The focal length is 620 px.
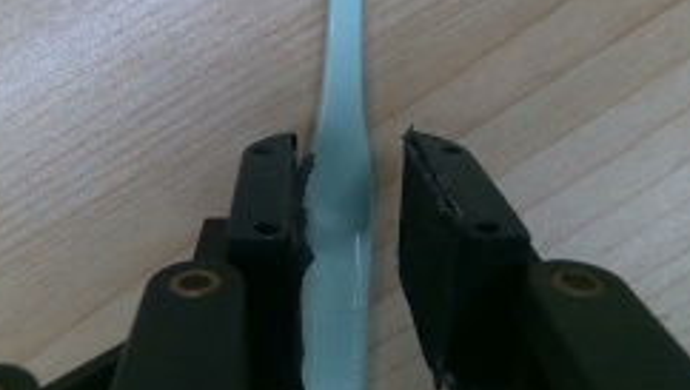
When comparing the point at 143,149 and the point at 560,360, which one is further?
the point at 143,149

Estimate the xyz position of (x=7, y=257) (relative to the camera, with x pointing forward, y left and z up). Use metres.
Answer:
(0.118, 0.067, -0.013)

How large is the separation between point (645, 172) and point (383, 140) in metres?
0.055

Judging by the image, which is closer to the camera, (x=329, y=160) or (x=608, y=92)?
(x=329, y=160)

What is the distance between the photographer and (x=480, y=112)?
0.391 ft

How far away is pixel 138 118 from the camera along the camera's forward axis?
0.372ft

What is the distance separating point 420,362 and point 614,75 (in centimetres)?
6.8

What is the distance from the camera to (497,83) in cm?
11.8

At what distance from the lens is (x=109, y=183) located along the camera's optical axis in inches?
4.58

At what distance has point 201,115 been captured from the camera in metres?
0.115

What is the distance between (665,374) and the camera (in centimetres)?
6.1

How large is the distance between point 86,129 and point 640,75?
0.105 meters

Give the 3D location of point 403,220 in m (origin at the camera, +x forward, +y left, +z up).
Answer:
(0.097, -0.009, -0.004)

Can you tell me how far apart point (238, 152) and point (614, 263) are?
3.07 inches

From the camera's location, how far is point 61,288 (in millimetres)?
121

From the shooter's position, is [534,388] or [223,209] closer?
[534,388]

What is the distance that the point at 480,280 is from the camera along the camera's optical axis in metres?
0.077
